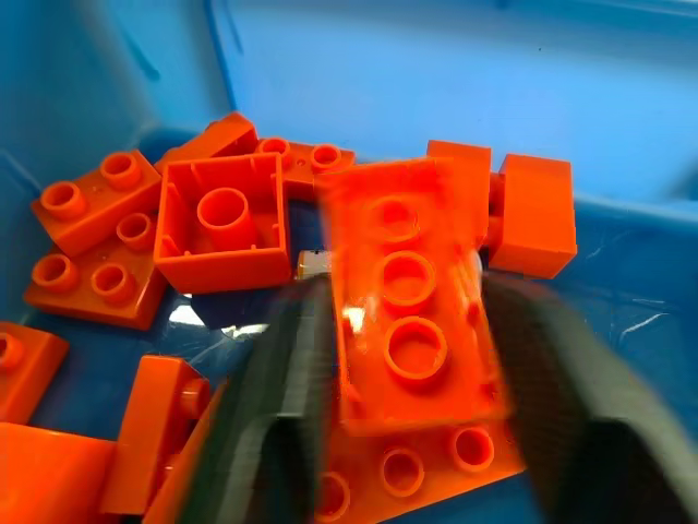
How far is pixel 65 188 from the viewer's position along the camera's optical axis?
123mm

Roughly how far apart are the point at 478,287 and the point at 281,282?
2.27 inches

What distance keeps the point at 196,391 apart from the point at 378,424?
1.92 inches

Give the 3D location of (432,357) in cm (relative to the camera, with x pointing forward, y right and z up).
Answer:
(8.9, 1.8, -2.0)

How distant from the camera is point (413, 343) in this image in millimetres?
91

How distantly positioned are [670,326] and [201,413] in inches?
5.31

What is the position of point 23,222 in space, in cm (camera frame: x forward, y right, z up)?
(12.4, -9.3, 1.2)

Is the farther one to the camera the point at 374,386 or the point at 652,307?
the point at 652,307

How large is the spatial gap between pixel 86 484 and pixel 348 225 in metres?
0.081

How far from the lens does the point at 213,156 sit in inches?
5.43

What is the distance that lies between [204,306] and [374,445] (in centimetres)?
6.6

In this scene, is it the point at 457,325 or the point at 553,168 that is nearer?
the point at 457,325

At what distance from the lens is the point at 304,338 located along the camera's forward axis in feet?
0.262

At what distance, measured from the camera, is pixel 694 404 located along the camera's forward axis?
0.377 feet

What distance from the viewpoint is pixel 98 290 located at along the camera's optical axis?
11.7 cm

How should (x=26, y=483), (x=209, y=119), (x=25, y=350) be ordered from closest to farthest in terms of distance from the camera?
(x=26, y=483) < (x=25, y=350) < (x=209, y=119)

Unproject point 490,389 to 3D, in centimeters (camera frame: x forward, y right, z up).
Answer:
(8.6, 2.9, -2.5)

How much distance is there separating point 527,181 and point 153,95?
0.438 ft

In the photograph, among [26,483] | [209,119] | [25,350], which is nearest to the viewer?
[26,483]

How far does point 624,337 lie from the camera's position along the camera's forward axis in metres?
0.124

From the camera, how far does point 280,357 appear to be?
0.075 m

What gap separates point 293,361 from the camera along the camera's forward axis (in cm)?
7.3

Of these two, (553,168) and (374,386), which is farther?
(553,168)
